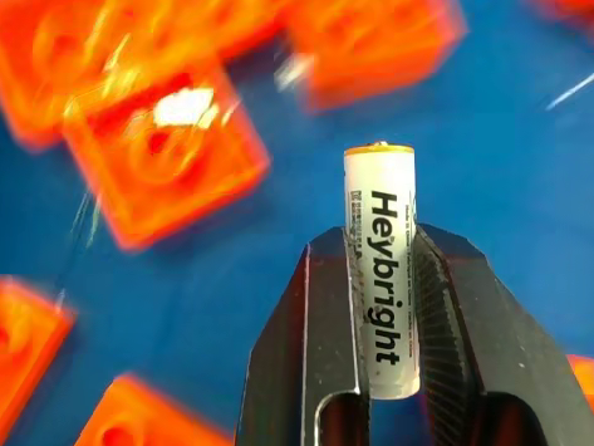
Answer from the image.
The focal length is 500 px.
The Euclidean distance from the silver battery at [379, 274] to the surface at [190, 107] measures 64 mm.
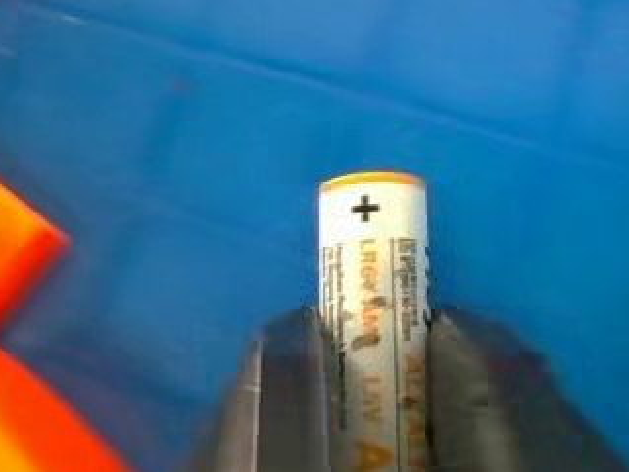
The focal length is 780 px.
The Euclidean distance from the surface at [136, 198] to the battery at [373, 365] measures 46 mm.
